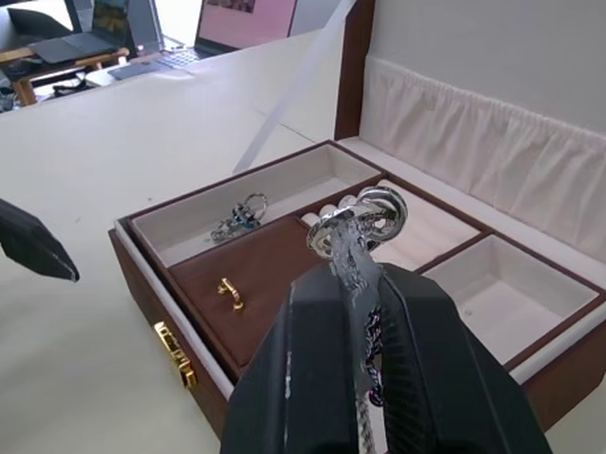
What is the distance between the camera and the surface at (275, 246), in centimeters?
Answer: About 26.9cm.
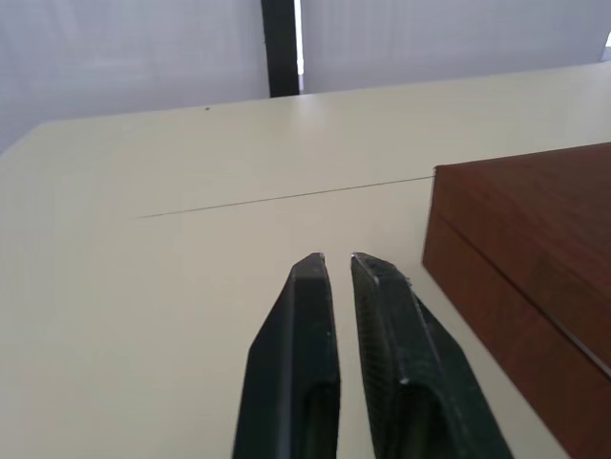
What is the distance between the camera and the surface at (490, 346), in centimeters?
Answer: About 20.5cm.
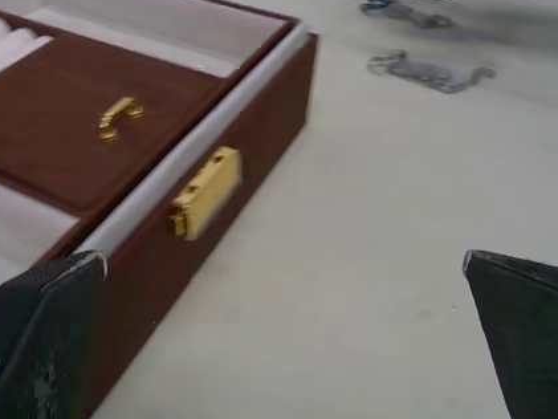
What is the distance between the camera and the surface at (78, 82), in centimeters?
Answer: About 18.6cm.
